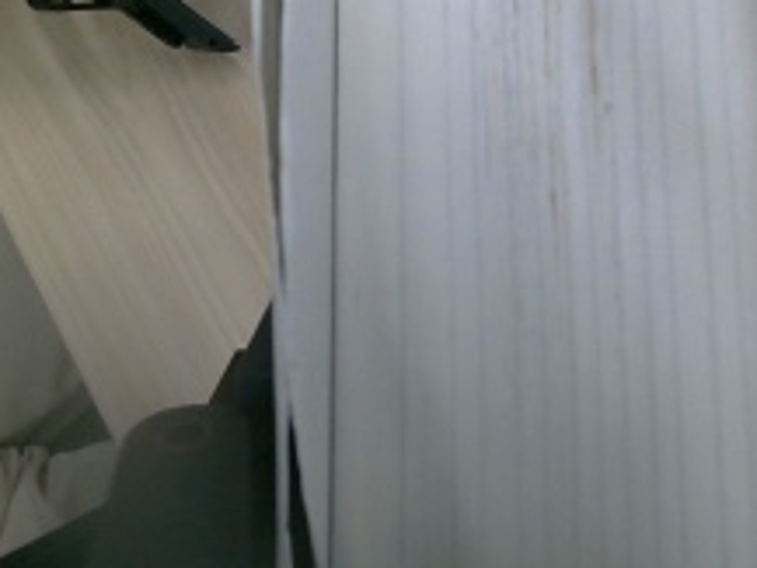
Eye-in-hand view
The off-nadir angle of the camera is 11°.
